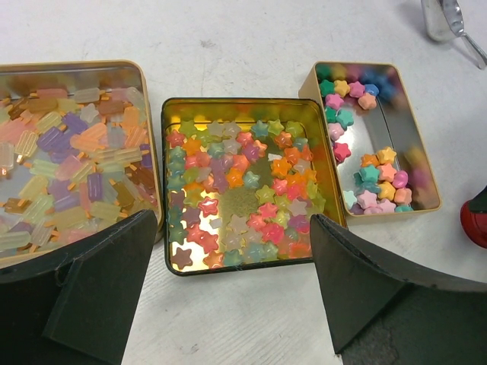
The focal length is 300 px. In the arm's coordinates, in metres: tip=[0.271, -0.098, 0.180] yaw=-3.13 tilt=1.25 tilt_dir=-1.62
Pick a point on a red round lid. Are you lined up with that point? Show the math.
Red round lid: at (474, 222)
Where the gripper would land, going straight down: (210, 258)
Offset right in the image: about 0.319 m
Offset up in the image: about 0.052 m
Image right, in the arm's axes = (cos(yaw), sin(yaw)) = (cos(-3.13), sin(-3.13)) = (-1.000, -0.012)
Image up, in the arm's axes = (-sin(yaw), cos(yaw)) = (0.012, -1.000)
Move = offset right * image right + offset up * image up = 0.319 * (-1.000, -0.012) + 0.052 * (0.012, -1.000) = (-0.318, -0.056) m
Target = tip + move = (0.271, -0.098) + (-0.318, -0.056) = (-0.047, -0.154) m
Length of the move = sqrt((-0.318)^2 + (-0.056)^2) = 0.323 m
Lined up (within 0.02 m)? 0.323 >= 0.02, so no
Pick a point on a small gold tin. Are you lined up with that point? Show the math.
Small gold tin: at (389, 125)
Where the gripper would land, going straight down: (210, 258)
Offset right in the image: about 0.227 m
Offset up in the image: about 0.178 m
Image right, in the arm's axes = (cos(yaw), sin(yaw)) = (cos(-3.13), sin(-3.13)) = (-1.000, -0.012)
Image up, in the arm's axes = (-sin(yaw), cos(yaw)) = (0.012, -1.000)
Move = offset right * image right + offset up * image up = 0.227 * (-1.000, -0.012) + 0.178 * (0.012, -1.000) = (-0.225, -0.181) m
Target = tip + move = (0.271, -0.098) + (-0.225, -0.181) = (0.046, -0.279) m
Length of the move = sqrt((-0.225)^2 + (-0.181)^2) = 0.289 m
Lined up (within 0.02 m)? 0.289 >= 0.02, so no
